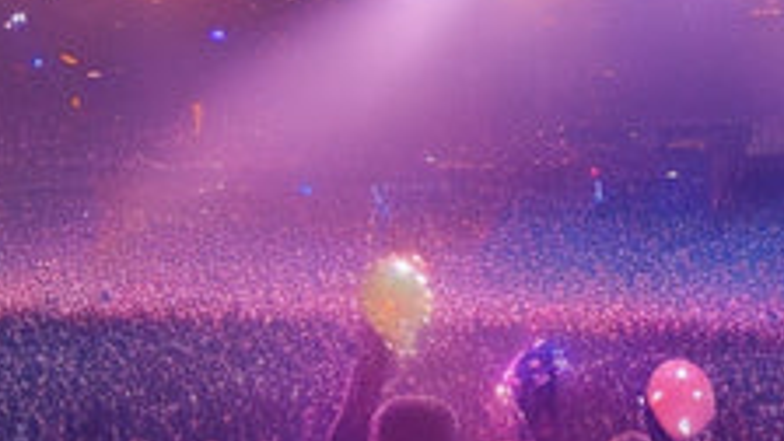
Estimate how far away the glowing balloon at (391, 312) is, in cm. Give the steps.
Opposite edges: (398, 254), (398, 357)
Actual size ~ 27.6 cm
Apparent size = 357 - 254 = 103 px
Focal length ~ 1480 px
Distance from the camera = focal length * actual size / apparent size = 1480 * 27.6 / 103 = 396.6 cm
